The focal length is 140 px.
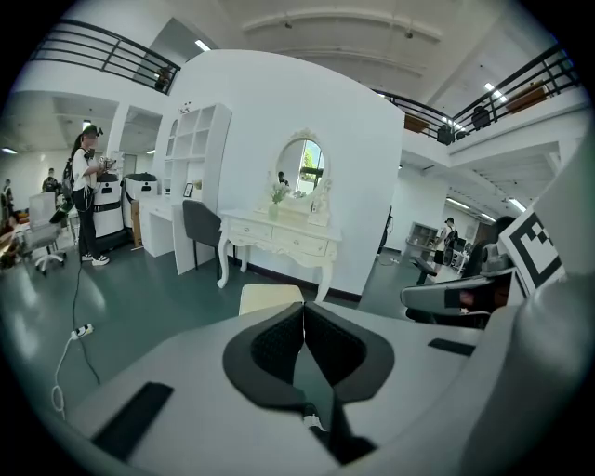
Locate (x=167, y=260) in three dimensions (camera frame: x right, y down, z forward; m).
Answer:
(-1.687, 0.309, 1.420)

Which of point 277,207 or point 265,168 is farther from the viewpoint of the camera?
point 265,168

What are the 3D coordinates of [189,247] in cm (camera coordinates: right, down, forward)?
(-121.7, 12.1, 133.8)

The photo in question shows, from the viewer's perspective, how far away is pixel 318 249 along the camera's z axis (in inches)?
36.70

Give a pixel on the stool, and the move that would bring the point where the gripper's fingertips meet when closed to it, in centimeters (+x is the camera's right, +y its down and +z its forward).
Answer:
[270,298], offset (-16.8, 29.9, 64.1)

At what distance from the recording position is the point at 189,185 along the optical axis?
5.450ft

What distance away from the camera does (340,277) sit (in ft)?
4.667

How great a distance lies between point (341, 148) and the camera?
43.78 inches

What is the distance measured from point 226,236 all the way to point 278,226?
511 mm

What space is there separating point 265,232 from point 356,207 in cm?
83.4

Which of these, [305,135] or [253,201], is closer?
[305,135]

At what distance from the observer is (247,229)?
3.460 ft

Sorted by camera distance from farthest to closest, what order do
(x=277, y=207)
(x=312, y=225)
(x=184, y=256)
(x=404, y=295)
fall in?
(x=184, y=256), (x=312, y=225), (x=277, y=207), (x=404, y=295)

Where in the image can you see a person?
(85, 195)

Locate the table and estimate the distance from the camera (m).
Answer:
[284, 235], 0.993 m

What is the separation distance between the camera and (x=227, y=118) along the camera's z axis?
1251 millimetres

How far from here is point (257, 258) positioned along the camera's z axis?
163.1cm

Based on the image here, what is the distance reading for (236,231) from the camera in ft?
3.545

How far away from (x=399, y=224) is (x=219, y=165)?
174.18 inches

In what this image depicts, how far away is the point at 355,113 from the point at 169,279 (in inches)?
98.57
